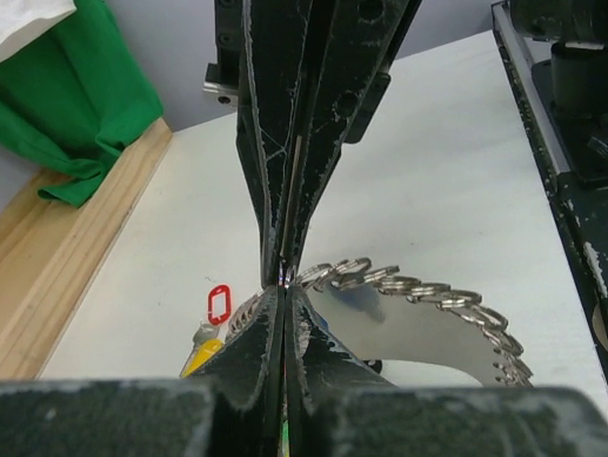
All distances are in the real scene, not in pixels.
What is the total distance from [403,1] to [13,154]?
79.3 centimetres

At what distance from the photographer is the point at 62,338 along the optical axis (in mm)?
480

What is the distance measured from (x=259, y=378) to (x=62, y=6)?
66.1 cm

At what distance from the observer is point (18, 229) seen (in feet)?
2.286

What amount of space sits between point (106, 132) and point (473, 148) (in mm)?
515

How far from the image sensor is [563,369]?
0.265 meters

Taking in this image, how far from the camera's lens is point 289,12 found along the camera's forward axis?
0.139m

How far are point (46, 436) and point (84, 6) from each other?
716mm

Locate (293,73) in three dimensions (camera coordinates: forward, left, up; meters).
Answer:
(0.153, 0.004, 0.051)

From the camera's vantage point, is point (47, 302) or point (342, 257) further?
point (47, 302)

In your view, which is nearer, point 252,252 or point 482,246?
point 482,246

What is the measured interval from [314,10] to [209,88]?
7.8 cm

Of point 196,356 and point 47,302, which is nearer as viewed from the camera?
point 196,356

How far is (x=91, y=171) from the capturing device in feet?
2.359

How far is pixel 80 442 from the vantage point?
30 millimetres

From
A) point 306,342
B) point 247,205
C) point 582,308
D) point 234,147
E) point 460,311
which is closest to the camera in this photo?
point 306,342

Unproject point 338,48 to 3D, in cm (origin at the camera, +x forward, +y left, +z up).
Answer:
(14.7, -1.1, 5.7)

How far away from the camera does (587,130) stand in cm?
38.0

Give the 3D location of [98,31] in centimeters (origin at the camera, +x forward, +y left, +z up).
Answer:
(62.8, 28.5, 27.3)

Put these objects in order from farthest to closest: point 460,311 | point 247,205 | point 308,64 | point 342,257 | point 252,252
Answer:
point 247,205
point 252,252
point 342,257
point 460,311
point 308,64

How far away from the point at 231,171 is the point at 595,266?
0.427m

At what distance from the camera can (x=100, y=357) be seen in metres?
0.433

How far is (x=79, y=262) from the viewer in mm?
528
